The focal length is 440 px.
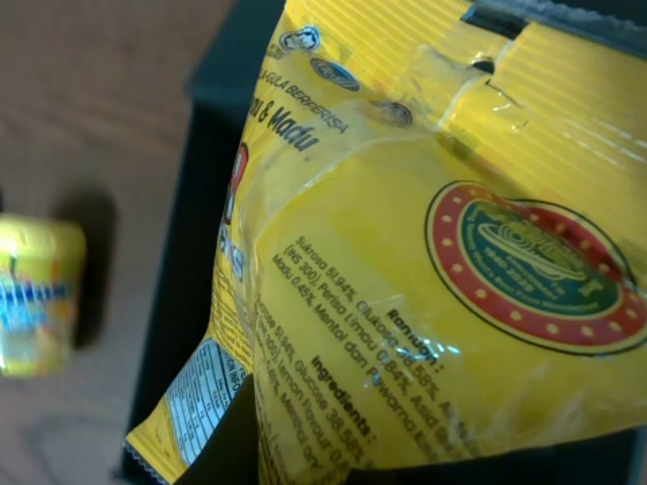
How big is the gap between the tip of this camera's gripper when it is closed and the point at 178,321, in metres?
0.133

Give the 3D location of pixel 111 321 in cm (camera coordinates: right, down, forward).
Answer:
(-14.5, 5.4, 28.7)

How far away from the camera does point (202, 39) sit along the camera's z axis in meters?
0.282

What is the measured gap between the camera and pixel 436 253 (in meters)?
0.079

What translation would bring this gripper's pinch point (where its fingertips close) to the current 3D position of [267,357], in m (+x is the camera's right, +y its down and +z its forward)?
(-0.001, -0.015, -0.022)

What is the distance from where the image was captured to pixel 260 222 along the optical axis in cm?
8.6

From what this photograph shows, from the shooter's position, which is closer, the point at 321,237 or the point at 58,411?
the point at 321,237

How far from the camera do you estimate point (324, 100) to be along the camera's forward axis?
10.2 centimetres

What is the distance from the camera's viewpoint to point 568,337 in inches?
2.90

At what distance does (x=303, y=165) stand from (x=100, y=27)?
29.7cm

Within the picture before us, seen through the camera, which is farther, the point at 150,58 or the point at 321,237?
the point at 150,58

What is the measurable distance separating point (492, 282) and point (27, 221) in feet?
0.888

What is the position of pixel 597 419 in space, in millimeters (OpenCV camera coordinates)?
(42, 27, 70)

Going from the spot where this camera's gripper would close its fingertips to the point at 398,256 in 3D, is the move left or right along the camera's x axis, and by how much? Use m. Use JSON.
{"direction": "right", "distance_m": 0.021}

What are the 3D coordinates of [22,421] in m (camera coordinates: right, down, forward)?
(-0.220, 0.131, 0.300)

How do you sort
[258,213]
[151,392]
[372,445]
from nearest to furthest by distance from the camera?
1. [372,445]
2. [258,213]
3. [151,392]

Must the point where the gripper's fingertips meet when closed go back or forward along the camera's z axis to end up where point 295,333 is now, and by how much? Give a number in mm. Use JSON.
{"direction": "back", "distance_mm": 23}

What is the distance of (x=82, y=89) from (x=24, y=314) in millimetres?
164

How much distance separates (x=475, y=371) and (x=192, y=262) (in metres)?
0.170

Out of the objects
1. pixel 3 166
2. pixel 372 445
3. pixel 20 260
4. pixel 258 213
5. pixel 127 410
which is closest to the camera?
pixel 372 445

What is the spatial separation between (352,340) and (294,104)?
58mm

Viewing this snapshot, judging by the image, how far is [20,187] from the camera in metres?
0.309

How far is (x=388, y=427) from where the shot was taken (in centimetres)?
6.4

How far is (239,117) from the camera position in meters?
0.206

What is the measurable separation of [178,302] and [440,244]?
0.529 feet

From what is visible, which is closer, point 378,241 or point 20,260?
point 378,241

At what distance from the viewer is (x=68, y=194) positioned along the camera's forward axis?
299 millimetres
